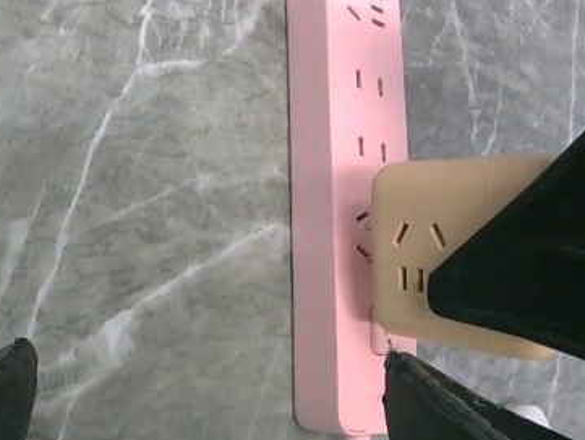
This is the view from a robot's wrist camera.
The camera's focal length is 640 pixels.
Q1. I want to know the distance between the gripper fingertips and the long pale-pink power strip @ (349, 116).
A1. I estimate 135 mm.

